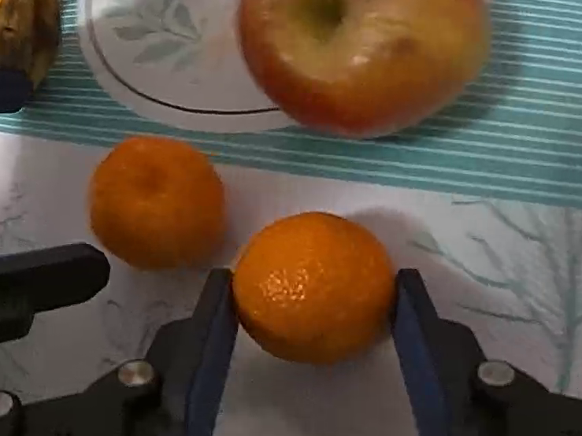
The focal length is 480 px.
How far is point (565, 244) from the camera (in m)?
0.122
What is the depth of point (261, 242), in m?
0.113
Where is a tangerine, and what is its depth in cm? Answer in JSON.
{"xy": [312, 295], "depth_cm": 10.2}
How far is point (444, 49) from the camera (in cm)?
10.4
